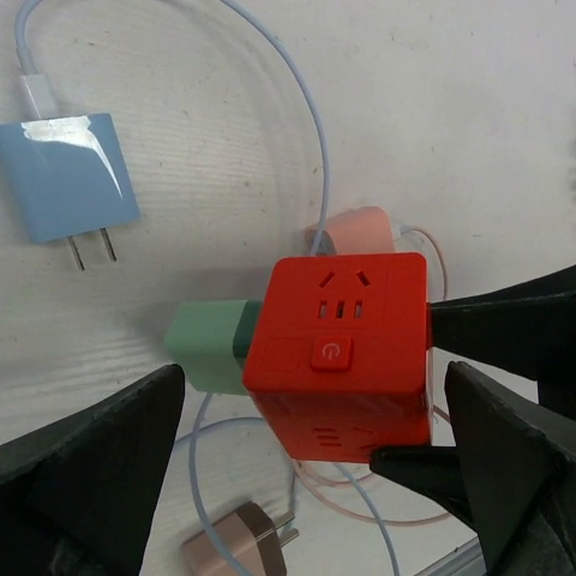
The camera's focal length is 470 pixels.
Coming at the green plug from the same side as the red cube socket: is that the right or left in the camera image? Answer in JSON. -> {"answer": "right"}
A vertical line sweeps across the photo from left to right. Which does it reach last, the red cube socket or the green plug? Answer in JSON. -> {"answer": "the red cube socket"}
